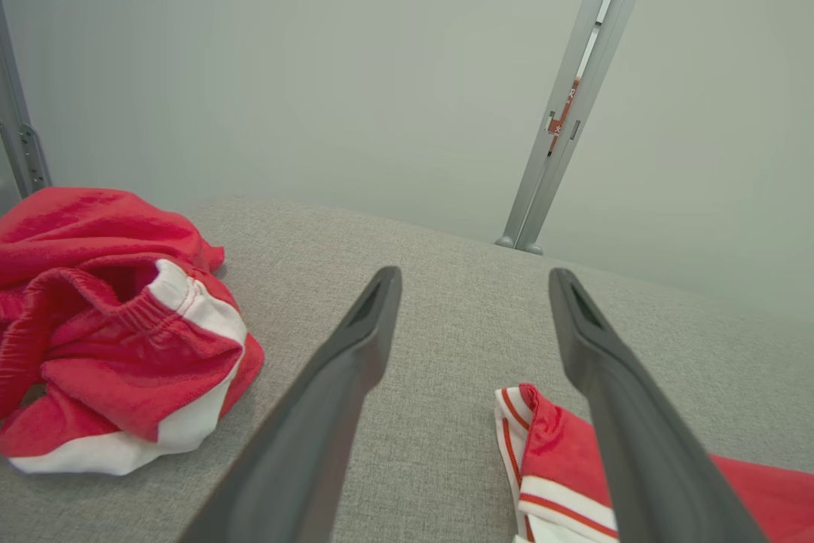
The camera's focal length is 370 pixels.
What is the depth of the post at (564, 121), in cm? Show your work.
Actual size ≈ 7.9 cm
Endpoints: (542, 114), (583, 128)
Size in the image = sqrt((583 - 542)^2 + (128 - 114)^2) = 43 px
Distance = focal length * actual size / size in the image = 370 * 7.9 / 43 = 68.0 cm
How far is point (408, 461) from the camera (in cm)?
20.4
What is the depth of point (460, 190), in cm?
73.7
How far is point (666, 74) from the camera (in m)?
0.618
